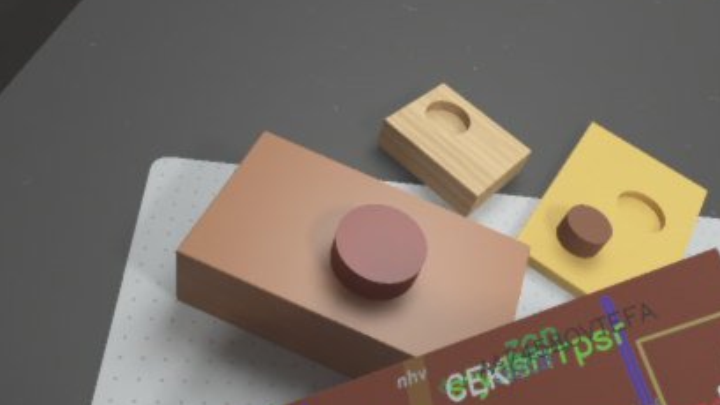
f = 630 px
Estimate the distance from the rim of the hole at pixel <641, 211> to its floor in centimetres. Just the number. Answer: 0.7
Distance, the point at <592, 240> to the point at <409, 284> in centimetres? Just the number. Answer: 13.9
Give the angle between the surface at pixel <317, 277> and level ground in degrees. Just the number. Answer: 0
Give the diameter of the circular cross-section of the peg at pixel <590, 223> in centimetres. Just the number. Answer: 2.9
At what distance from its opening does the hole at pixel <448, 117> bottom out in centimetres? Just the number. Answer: 0.8
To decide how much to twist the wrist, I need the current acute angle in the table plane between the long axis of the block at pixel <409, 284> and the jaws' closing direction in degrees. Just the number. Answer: 19
